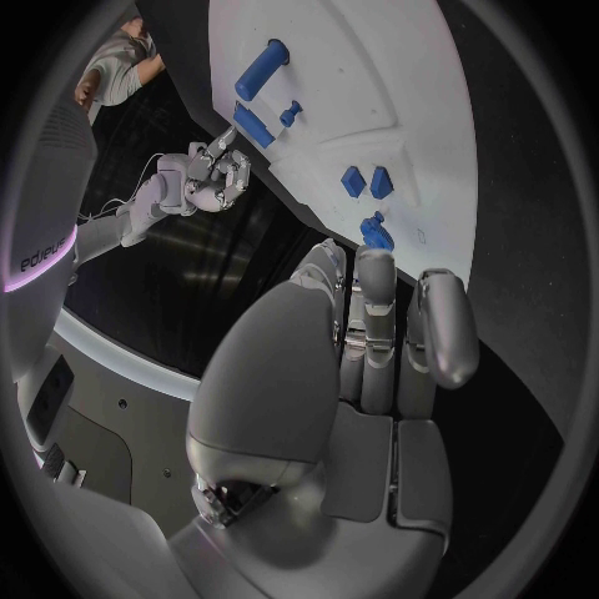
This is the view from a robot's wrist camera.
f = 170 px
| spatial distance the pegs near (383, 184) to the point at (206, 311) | 1161 mm |
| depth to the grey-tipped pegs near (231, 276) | not in this picture |
